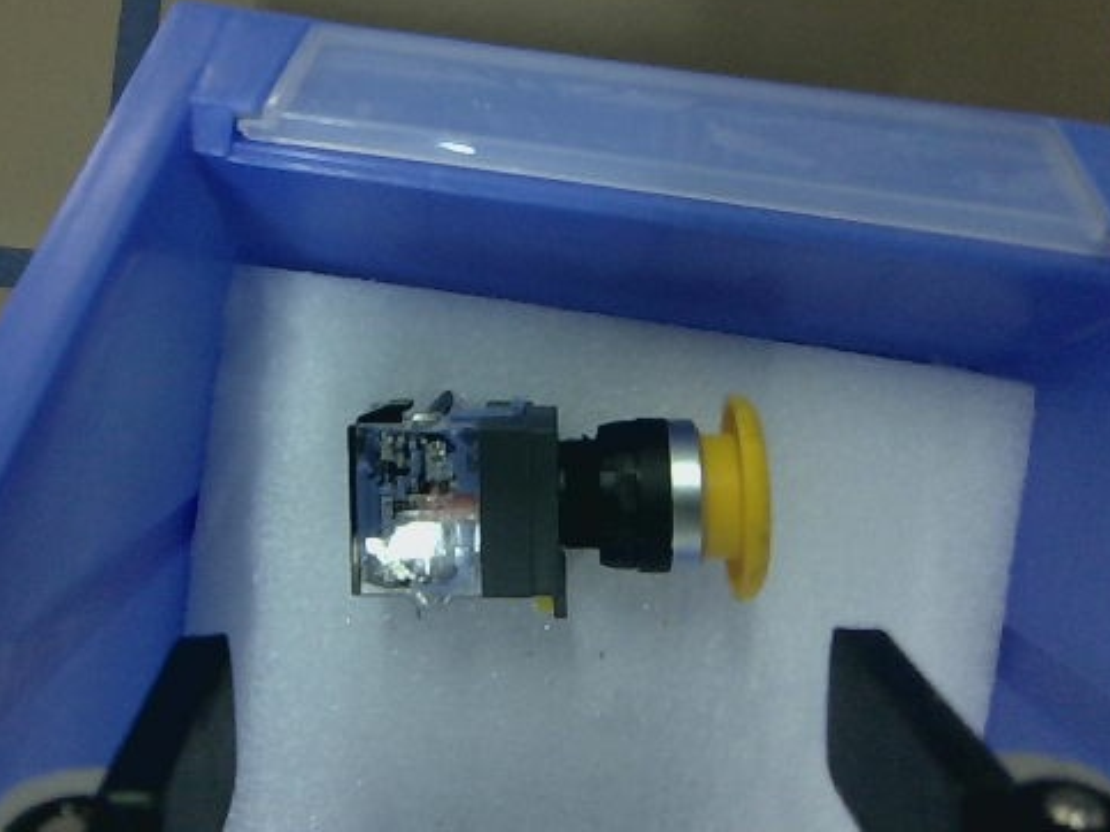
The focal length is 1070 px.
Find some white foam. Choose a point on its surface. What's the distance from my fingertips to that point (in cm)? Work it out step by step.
Where the fingertips would meet: pixel (523, 666), depth ≈ 16.0 cm
White foam: pixel (660, 706), depth ≈ 22.6 cm
Ahead = object depth − fingertip depth = 22.6 − 16.0 = 6.6 cm
Right of the fingertips ≈ 3.4 cm
Down from the fingertips ≈ 3.2 cm
Total distance = √(ahead² + right² + down²) = √(6.6² + 3.4² + 3.2²) = 8.1 cm
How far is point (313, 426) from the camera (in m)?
0.232
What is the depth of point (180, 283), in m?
0.201
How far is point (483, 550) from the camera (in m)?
0.198
